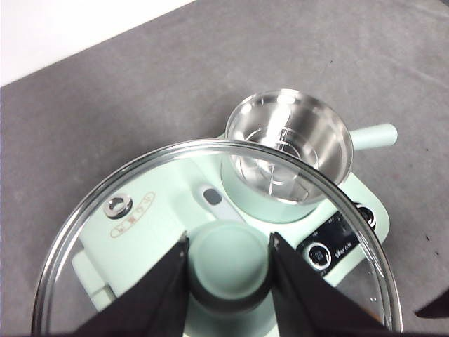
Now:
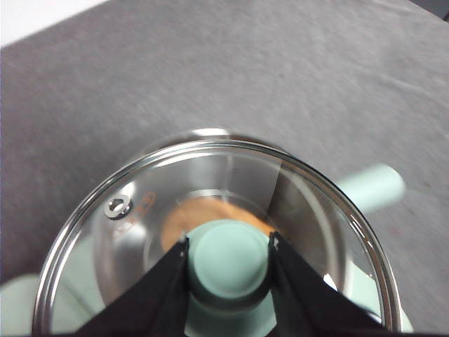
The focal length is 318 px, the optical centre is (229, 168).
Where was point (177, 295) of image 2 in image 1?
on the gripper
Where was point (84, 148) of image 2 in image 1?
[193, 98]
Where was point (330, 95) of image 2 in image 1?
[366, 79]
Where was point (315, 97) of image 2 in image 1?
[354, 79]
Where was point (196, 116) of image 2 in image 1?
[265, 85]
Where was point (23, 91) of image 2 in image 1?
[155, 57]
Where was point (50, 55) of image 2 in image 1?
[170, 34]
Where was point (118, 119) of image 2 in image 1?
[214, 82]
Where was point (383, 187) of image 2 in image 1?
[383, 134]
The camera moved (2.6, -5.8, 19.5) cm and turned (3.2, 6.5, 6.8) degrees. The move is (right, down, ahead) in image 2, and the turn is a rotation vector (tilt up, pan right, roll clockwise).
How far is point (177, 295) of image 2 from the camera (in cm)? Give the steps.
Same point in image 1: it moves with the camera, so can't triangulate
Depth by eye ≈ 9.6 cm
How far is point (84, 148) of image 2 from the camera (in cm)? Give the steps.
Same point in image 1: (193, 98)
Lens distortion: small
With the camera's turn undone = (193, 98) rotated by (-3.2, -6.5, -6.8) degrees = (149, 122)
Parallax in x = 149 - 84 = 65 px
Pixels from centre = 149 - 229 = -80 px
Depth = (focal length × move right - pixels from centre × move ahead) / parallax = (318 × 2.6 - (-80) × 19.5) / 65 = (826.8 - (-1560)) / 65 = 2386.8 / 65 = 36.7 cm
